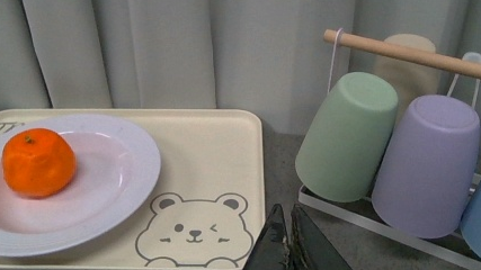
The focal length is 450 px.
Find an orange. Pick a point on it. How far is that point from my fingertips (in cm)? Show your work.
Where the fingertips would meet: pixel (273, 216), depth ≈ 10.0 cm
Orange: pixel (38, 158), depth ≈ 46.2 cm
Forward = object depth - fingertip depth = 46.2 - 10.0 = 36.2 cm
Right of the fingertips ≈ -21.4 cm
Down from the fingertips ≈ 2.1 cm
Total distance = √(forward² + right² + down²) = √(36.2² + (-21.4)² + 2.1²) = 42.1 cm
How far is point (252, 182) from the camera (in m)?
0.515
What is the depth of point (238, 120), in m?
0.617
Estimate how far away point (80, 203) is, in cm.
48.0
